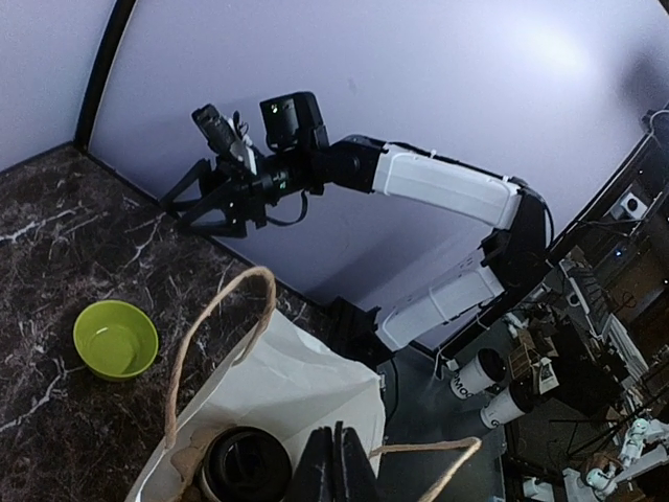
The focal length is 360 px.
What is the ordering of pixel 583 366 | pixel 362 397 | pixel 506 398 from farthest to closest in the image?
pixel 583 366, pixel 506 398, pixel 362 397

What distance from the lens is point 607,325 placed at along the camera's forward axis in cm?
62.2

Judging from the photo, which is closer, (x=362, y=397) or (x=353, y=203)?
(x=362, y=397)

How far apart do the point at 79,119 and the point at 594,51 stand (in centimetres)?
107.5

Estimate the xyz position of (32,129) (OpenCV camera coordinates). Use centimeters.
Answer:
(-59.0, -24.8, 52.4)

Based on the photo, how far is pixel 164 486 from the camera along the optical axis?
30.2 cm

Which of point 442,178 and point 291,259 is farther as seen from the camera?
point 291,259

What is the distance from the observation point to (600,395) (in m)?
2.55

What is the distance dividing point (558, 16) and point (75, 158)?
38.48 inches

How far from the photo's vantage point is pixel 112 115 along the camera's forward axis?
67.4 centimetres

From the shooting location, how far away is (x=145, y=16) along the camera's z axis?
0.56 m

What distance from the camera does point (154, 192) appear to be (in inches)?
29.66

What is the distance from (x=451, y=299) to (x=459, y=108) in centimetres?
33.5

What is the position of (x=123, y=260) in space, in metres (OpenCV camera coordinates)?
(-0.337, 0.014, 0.535)

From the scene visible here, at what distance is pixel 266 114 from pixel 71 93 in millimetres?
522

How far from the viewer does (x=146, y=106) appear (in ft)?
2.14

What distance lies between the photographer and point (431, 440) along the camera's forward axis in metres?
0.61

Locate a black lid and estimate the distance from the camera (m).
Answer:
[246,465], 0.293 m
